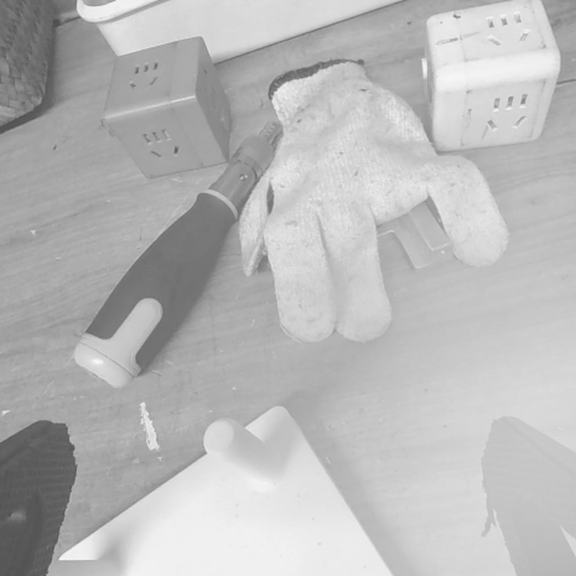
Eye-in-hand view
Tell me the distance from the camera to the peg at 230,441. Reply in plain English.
The peg at 230,441 lies at roughly 15.3 cm from the camera.
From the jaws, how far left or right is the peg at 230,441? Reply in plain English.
Compared with the fingertips, the peg at 230,441 sits off to the side by 1.5 cm to the left.
